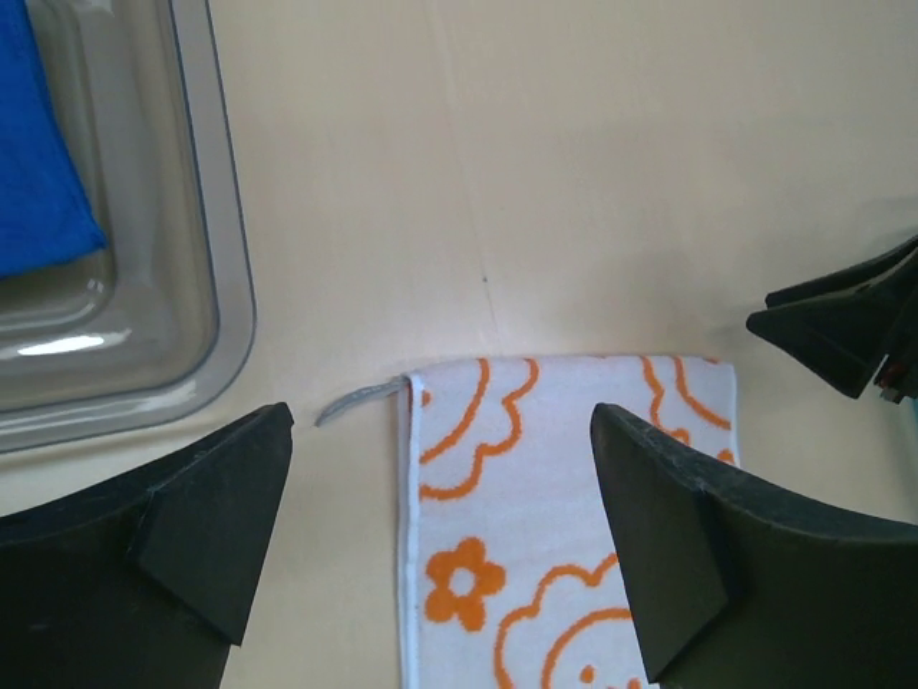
Distance from the fingertips to the blue towel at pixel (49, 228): 21.4 centimetres.
